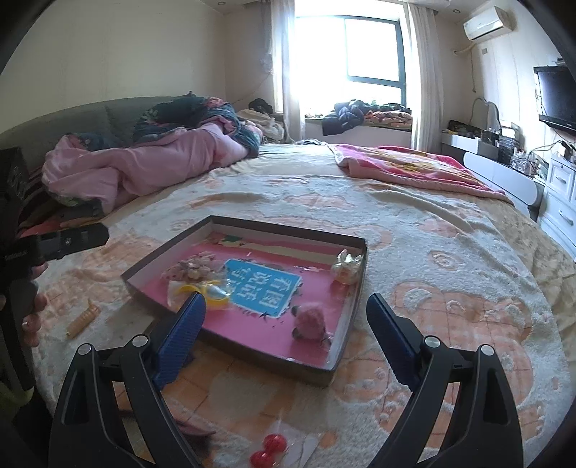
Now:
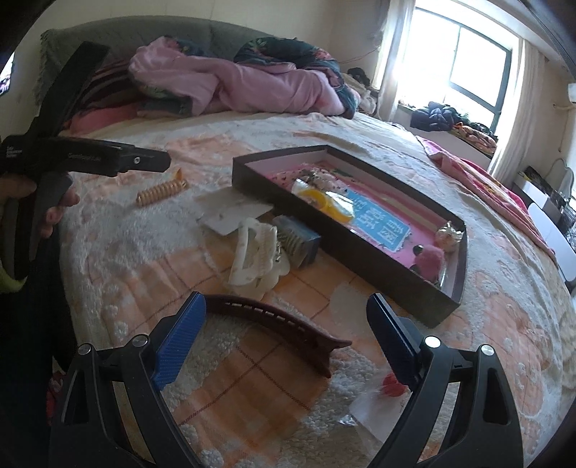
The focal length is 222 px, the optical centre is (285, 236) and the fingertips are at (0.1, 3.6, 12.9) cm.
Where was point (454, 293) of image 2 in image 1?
[342, 349]
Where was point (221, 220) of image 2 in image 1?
[121, 341]
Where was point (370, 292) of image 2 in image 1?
[248, 372]
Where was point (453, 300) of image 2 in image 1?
[326, 368]
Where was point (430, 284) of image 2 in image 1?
[295, 362]
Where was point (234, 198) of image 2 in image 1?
[132, 312]
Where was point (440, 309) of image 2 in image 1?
[319, 376]
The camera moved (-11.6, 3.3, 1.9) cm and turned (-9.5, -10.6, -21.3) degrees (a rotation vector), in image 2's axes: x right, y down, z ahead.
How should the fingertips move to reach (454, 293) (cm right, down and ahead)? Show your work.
Same point in image 1: (342, 349)
Lens distortion: too large to triangulate
Depth by eye ≈ 16.3 cm
Right of the camera ≈ 16.3 cm
Down from the camera ≈ 5.6 cm
From the fingertips = (right, down, depth) - fingertips = (16.3, 5.6, 16.3) - (0.1, 3.6, 12.9) = (16.2, 2.0, 3.4) cm
Between the fingers? no
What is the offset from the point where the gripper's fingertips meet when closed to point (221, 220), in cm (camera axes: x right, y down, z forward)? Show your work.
Same point in image 1: (121, 341)
Lens distortion: too large to triangulate
Depth by eye ≈ 21.3 cm
Right of the camera ≈ -6.4 cm
Down from the camera ≈ -1.6 cm
From the fingertips = (right, down, depth) - fingertips = (-6.4, -1.6, 21.3) - (0.1, 3.6, 12.9) = (-6.5, -5.2, 8.4) cm
Between the fingers? no
